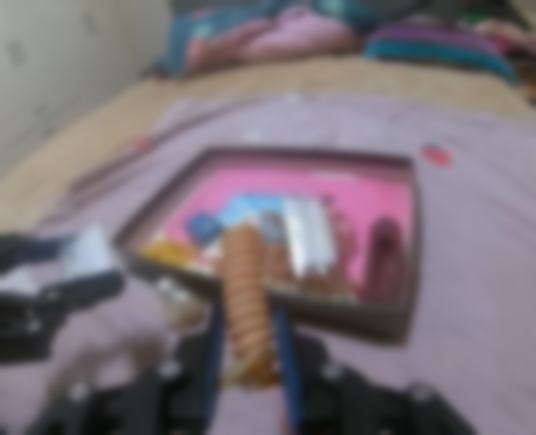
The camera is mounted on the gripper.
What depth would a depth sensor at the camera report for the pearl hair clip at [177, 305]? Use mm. Estimated at 236 millimeters.
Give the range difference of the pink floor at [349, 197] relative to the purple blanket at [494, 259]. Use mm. About 120 millimeters.
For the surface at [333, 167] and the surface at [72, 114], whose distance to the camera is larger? The surface at [72, 114] is further.
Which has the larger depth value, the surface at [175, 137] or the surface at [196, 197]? The surface at [175, 137] is the farther one.
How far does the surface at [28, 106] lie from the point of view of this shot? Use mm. Around 1585 millimeters.
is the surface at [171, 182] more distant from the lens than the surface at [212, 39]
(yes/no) No
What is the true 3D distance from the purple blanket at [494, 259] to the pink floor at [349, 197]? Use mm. The distance is about 186 millimeters.
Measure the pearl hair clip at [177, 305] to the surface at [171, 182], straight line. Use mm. It's about 207 millimeters.
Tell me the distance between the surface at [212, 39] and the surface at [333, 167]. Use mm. Close to 1077 millimeters.
